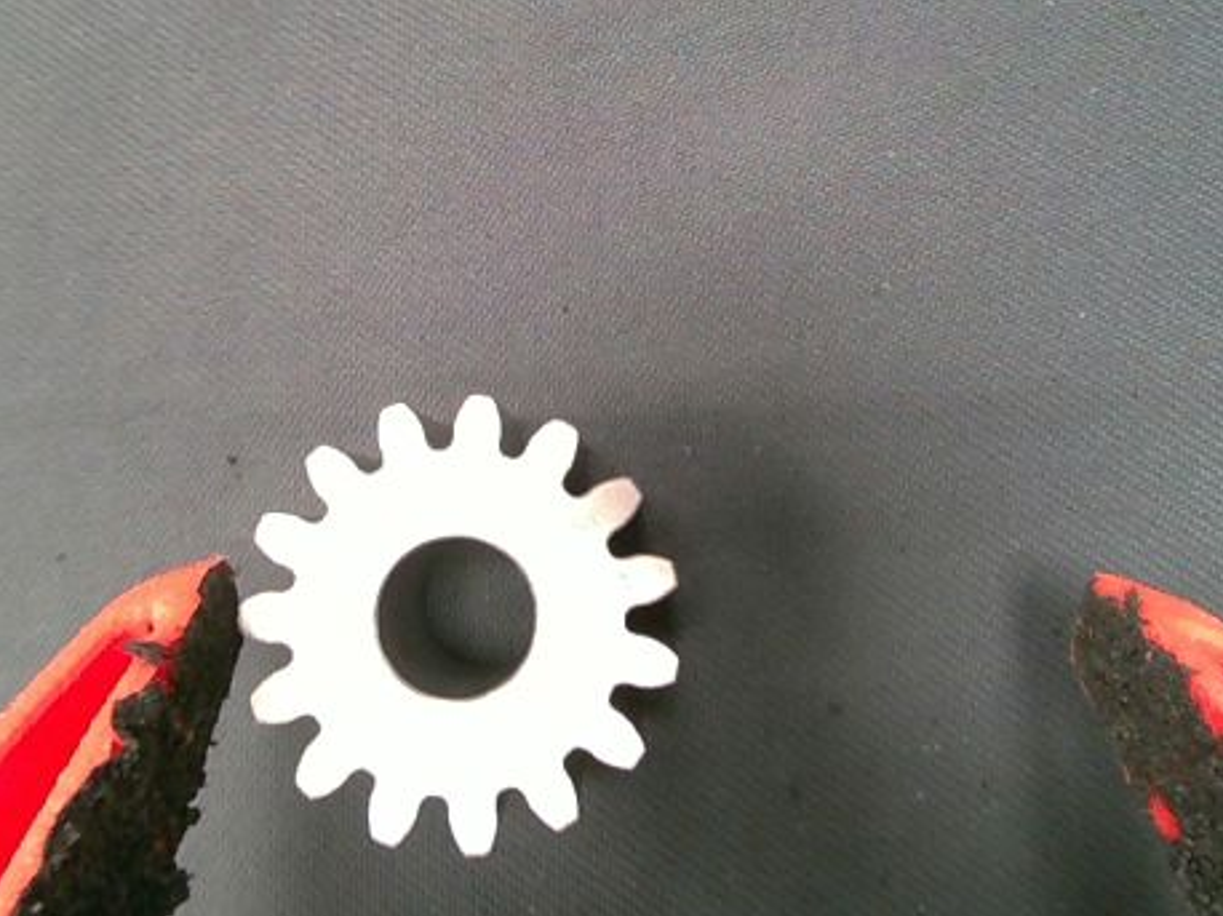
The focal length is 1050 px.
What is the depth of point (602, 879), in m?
0.12
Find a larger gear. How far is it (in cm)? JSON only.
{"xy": [423, 746], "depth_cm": 9.6}
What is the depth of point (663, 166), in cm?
13.1
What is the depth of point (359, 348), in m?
0.13
